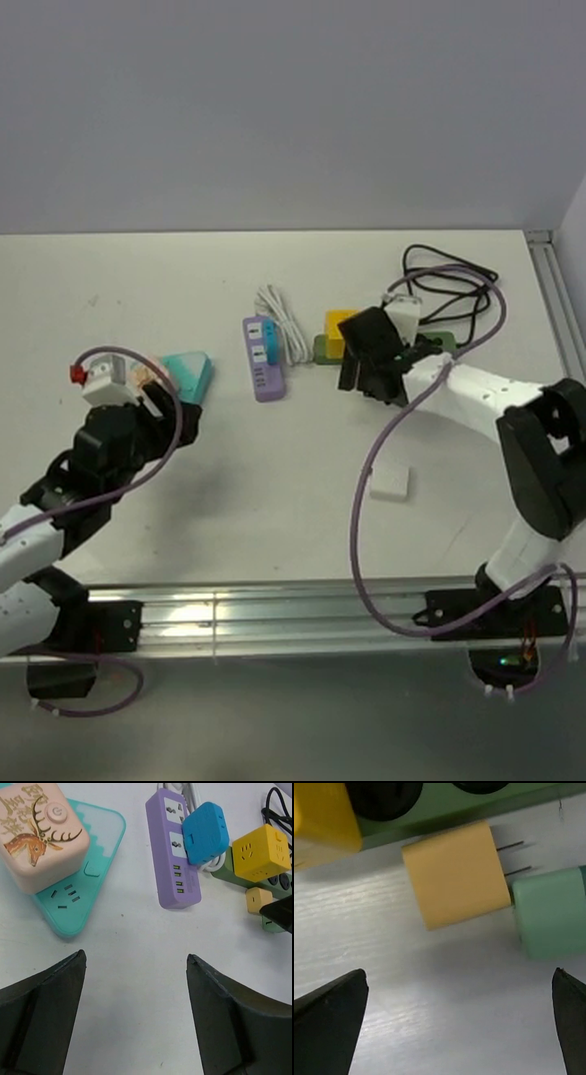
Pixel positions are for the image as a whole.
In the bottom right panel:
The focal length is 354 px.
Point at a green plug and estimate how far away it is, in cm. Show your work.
Pixel: (564, 912)
Opposite edges: (557, 870), (572, 954)
Size in pixels = sqrt((572 - 557)^2 + (954 - 870)^2) = 85 px
Real size: about 3.9 cm
Depth = focal length * real size / size in pixels = 354 * 3.9 / 85 = 16.2 cm
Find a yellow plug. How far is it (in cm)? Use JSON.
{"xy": [453, 874], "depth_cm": 15.8}
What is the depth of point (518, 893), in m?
0.164
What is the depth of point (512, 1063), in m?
0.202
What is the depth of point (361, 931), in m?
0.189
